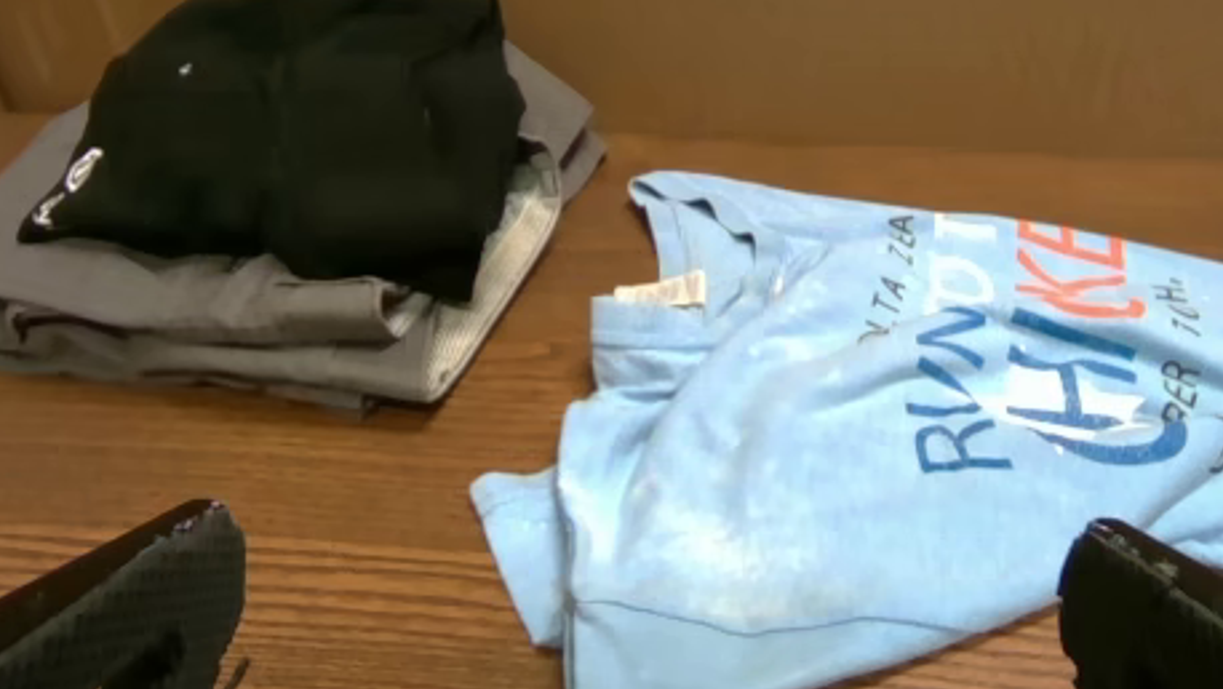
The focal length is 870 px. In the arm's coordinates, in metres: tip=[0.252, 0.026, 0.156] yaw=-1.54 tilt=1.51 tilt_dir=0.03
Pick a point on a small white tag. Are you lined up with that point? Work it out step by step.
Small white tag: pixel (684, 287)
Going straight down, the gripper lands: below the picture
Error right in the picture ≈ 0.015 m
Error up in the picture ≈ 0.300 m
Picture right, in the arm's axes = (cos(yaw), sin(yaw)) = (cos(-1.54), sin(-1.54)) = (0.031, -1.000)
Picture up, in the arm's axes = (-sin(yaw), cos(yaw)) = (1.000, 0.031)
Move = error right × picture right + error up × picture up = 0.015 × (0.031, -1.000) + 0.300 × (1.000, 0.031) = (0.300, -0.006) m
New position = tip + move = (0.252, 0.026) + (0.300, -0.006) = (0.552, 0.020) m
Distance to move = √(0.300² + (-0.006)²) = 0.300 m
Lined up (within 0.02 m)? 0.300 ≥ 0.02, so no
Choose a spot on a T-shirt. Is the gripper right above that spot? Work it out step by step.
T-shirt: pixel (909, 388)
Going straight down, the gripper lands: below the picture
Error right in the picture ≈ 0.104 m
Error up in the picture ≈ 0.212 m
Picture right, in the arm's axes = (cos(yaw), sin(yaw)) = (cos(-1.54), sin(-1.54)) = (0.031, -1.000)
Picture up, in the arm's axes = (-sin(yaw), cos(yaw)) = (1.000, 0.031)
Move = error right × picture right + error up × picture up = 0.104 × (0.031, -1.000) + 0.212 × (1.000, 0.031) = (0.215, -0.097) m
New position = tip + move = (0.252, 0.026) + (0.215, -0.097) = (0.467, -0.071) m
Distance to move = √(0.215² + (-0.097)²) = 0.236 m
Lined up (within 0.02 m)? 0.236 ≥ 0.02, so no
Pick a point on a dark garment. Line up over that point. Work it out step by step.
Dark garment: pixel (303, 113)
Going straight down, the gripper lands: below the picture
Error right in the picture ≈ -0.159 m
Error up in the picture ≈ 0.298 m
Picture right, in the arm's axes = (cos(yaw), sin(yaw)) = (cos(-1.54), sin(-1.54)) = (0.031, -1.000)
Picture up, in the arm's axes = (-sin(yaw), cos(yaw)) = (1.000, 0.031)
Move = error right × picture right + error up × picture up = -0.159 × (0.031, -1.000) + 0.298 × (1.000, 0.031) = (0.293, 0.168) m
New position = tip + move = (0.252, 0.026) + (0.293, 0.168) = (0.545, 0.194) m
Distance to move = √(0.293² + 0.168²) = 0.338 m
Lined up to begin with (within 0.02 m)? 0.338 ≥ 0.02, so no
